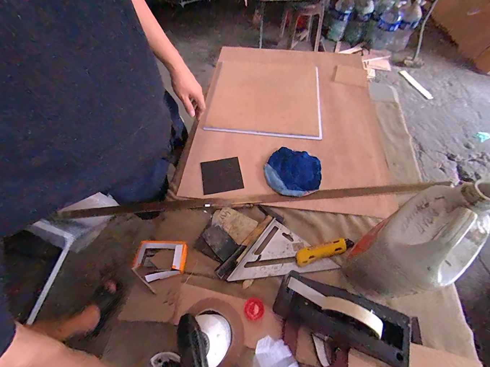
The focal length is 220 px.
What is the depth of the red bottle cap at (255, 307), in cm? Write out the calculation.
Edges: (254, 296), (254, 321)
Actual size ≈ 4.9 cm
Apparent size = 321 - 296 = 25 px
Depth = focal length · actual size / apparent size = 220 · 4.9 / 25 = 43.1 cm
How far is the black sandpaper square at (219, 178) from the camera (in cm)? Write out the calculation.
Edges: (201, 179), (241, 172)
Actual size ≈ 11.4 cm
Apparent size = √((241 - 201)² + (179 - 172)²) = 41 px
Depth = focal length · actual size / apparent size = 220 · 11.4 / 41 = 61.2 cm
